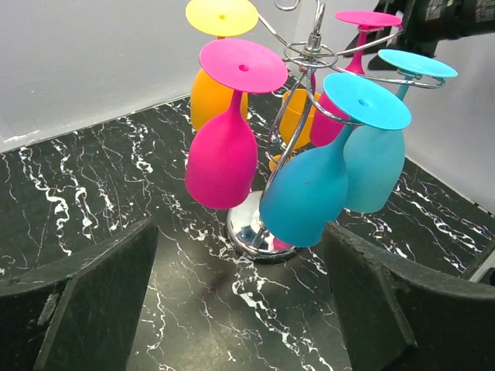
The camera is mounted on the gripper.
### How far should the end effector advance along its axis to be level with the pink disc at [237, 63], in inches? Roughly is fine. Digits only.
6

